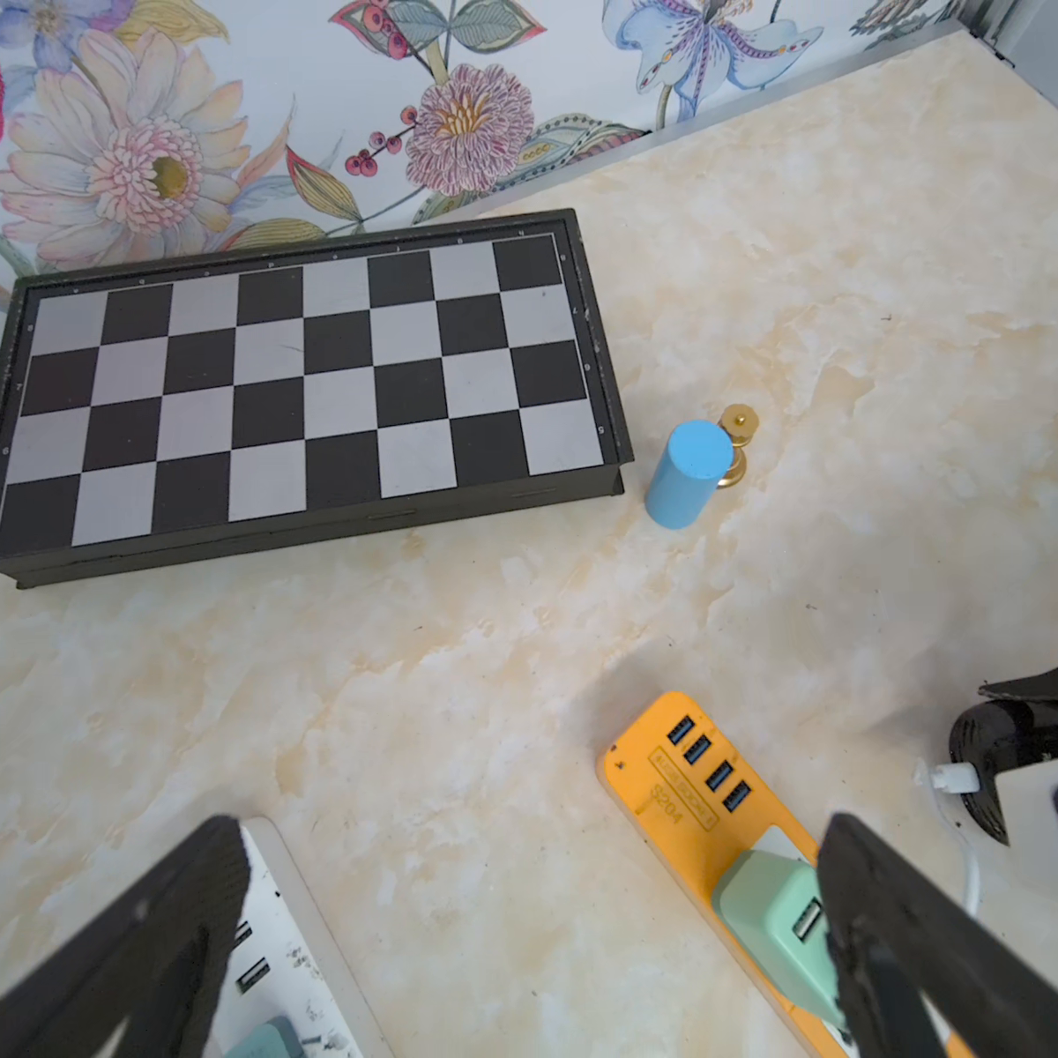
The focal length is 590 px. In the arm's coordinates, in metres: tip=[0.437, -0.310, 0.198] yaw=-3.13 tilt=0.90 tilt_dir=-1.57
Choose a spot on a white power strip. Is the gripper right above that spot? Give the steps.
White power strip: at (286, 975)
Where the gripper would land: (532, 825)
Error right in the picture ≈ -0.093 m
Error up in the picture ≈ -0.046 m
Picture right, in the arm's axes = (cos(yaw), sin(yaw)) = (cos(-3.13), sin(-3.13)) = (-1.000, -0.012)
Picture up, in the arm's axes = (-sin(yaw), cos(yaw)) = (0.012, -1.000)
Move = error right × picture right + error up × picture up = -0.093 × (-1.000, -0.012) + (-0.046) × (0.012, -1.000) = (0.092, 0.047) m
New position = tip + move = (0.437, -0.310) + (0.092, 0.047) = (0.529, -0.263) m
Distance to move = √(0.092² + 0.047²) = 0.103 m
Lined up (within 0.02 m)? 0.103 ≥ 0.02, so no
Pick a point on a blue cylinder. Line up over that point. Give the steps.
Blue cylinder: at (697, 457)
Where the gripper would land: (532, 825)
Error right in the picture ≈ 0.075 m
Error up in the picture ≈ 0.140 m
Picture right, in the arm's axes = (cos(yaw), sin(yaw)) = (cos(-3.13), sin(-3.13)) = (-1.000, -0.012)
Picture up, in the arm's axes = (-sin(yaw), cos(yaw)) = (0.012, -1.000)
Move = error right × picture right + error up × picture up = 0.075 × (-1.000, -0.012) + 0.140 × (0.012, -1.000) = (-0.073, -0.141) m
New position = tip + move = (0.437, -0.310) + (-0.073, -0.141) = (0.364, -0.451) m
Distance to move = √((-0.073)² + (-0.141)²) = 0.159 m
Lined up before moving (within 0.02 m)? 0.159 ≥ 0.02, so no
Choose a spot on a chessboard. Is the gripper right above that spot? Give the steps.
Chessboard: at (234, 402)
Where the gripper would land: (532, 825)
Error right in the picture ≈ -0.150 m
Error up in the picture ≈ 0.182 m
Picture right, in the arm's axes = (cos(yaw), sin(yaw)) = (cos(-3.13), sin(-3.13)) = (-1.000, -0.012)
Picture up, in the arm's axes = (-sin(yaw), cos(yaw)) = (0.012, -1.000)
Move = error right × picture right + error up × picture up = -0.150 × (-1.000, -0.012) + 0.182 × (0.012, -1.000) = (0.152, -0.180) m
New position = tip + move = (0.437, -0.310) + (0.152, -0.180) = (0.589, -0.490) m
Distance to move = √(0.152² + (-0.180)²) = 0.236 m
Lined up (within 0.02 m)? 0.236 ≥ 0.02, so no
